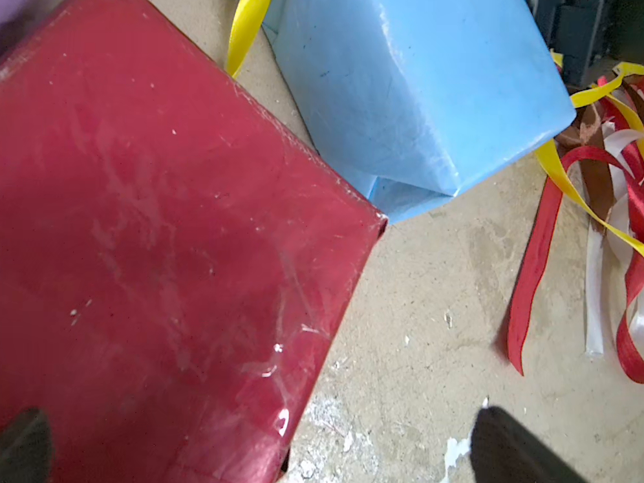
Viewed through the wrist-mounted camera, the yellow ribbon seen at (249, 6) is displaced vertically from the gripper's boresight by 6 centimeters up.
To bring the jaws onto the light blue box seen at (410, 53) vertically in the wrist view, the gripper should travel 5 centimeters up.
Depth-wise, along the approach, the dark red box seen at (86, 240) lies in front of the fingers by 4 centimeters.
Relative to where the gripper currently aims, the dark red box seen at (86, 240) lies 5 centimeters left and 2 centimeters up.
The left/right displacement of the light blue box seen at (410, 53) relative to the tool tip is 6 centimeters right.
